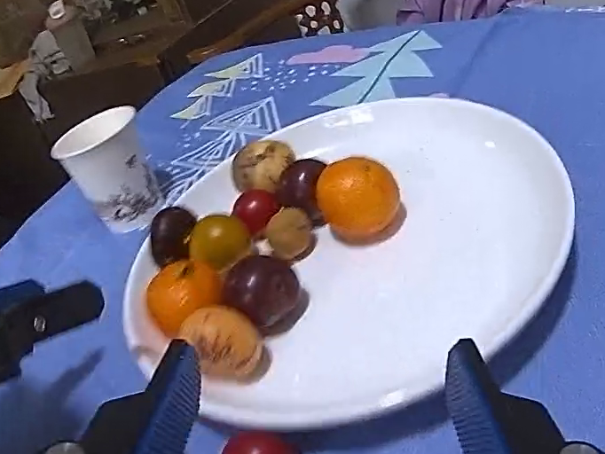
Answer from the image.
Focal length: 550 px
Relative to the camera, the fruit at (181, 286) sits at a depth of 27.6 centimetres.
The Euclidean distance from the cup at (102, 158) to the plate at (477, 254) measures 27.3 centimetres.
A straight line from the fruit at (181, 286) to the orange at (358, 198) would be 10.6 centimetres long.
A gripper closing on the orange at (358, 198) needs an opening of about 4.5 centimetres.
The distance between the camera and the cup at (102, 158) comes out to 38.1 centimetres.
